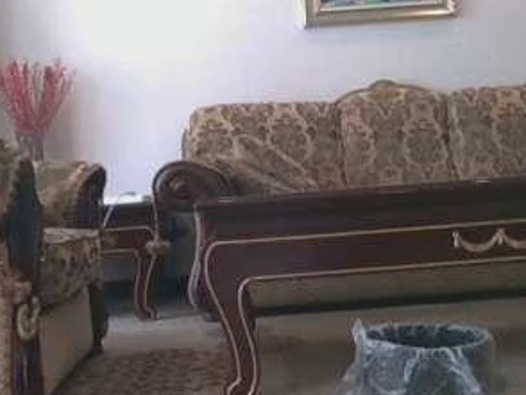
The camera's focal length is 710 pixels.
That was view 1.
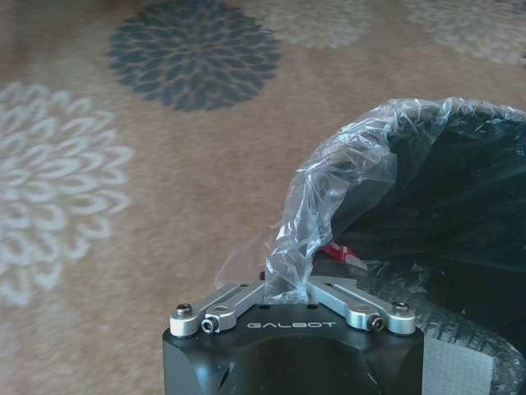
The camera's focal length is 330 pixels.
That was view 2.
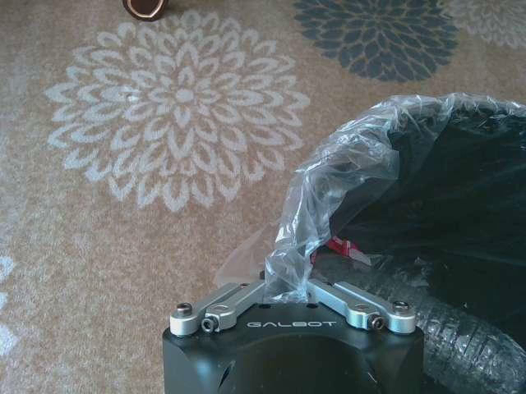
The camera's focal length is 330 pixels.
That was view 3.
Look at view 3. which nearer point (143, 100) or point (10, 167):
point (10, 167)
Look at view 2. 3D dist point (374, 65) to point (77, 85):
2.1 feet
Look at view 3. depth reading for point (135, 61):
2.0 feet
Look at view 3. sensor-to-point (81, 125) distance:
1.7 feet
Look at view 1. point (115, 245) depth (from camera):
9.5 feet
